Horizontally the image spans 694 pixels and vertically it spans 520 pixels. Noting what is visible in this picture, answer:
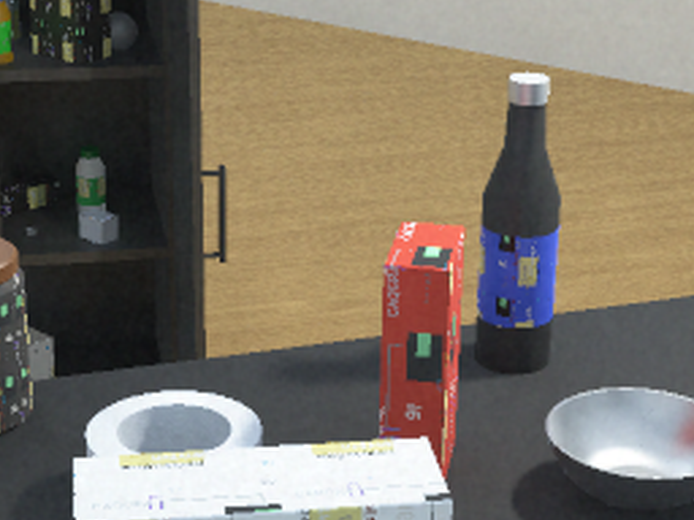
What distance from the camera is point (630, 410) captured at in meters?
1.19

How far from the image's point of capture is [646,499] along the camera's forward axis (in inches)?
42.69

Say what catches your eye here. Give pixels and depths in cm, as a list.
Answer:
- bottle [519,239]: 126.7 cm
- bowl [641,445]: 118.1 cm

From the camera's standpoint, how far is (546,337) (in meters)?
1.31

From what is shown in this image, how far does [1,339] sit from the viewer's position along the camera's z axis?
46.27 inches

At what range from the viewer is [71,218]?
2693 mm

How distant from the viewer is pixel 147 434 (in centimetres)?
115.2

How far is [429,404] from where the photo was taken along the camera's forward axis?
110.8 cm

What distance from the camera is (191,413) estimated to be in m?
1.15
